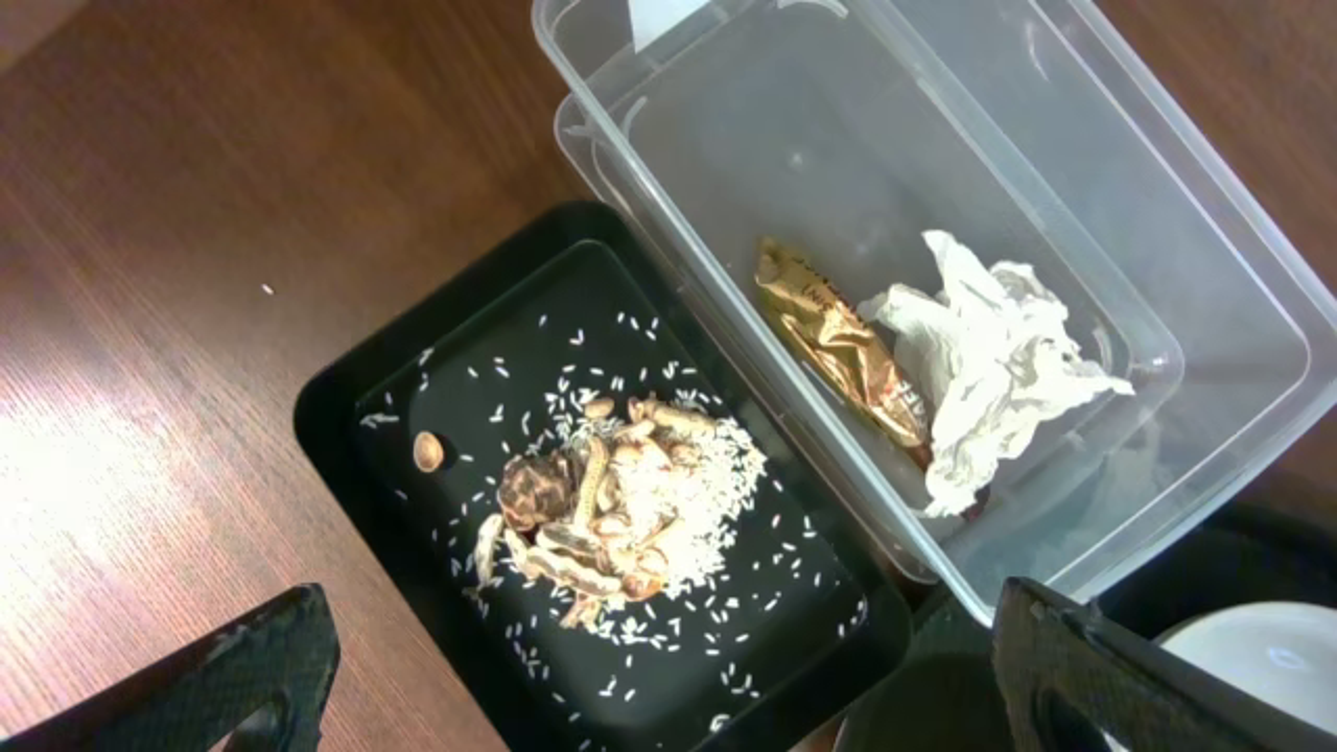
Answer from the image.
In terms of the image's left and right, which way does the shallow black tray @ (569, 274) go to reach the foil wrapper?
right
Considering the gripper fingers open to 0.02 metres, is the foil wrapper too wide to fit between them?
Yep
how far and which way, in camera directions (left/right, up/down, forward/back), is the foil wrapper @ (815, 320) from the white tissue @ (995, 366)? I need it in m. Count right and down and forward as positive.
-0.078, -0.023, 0.023
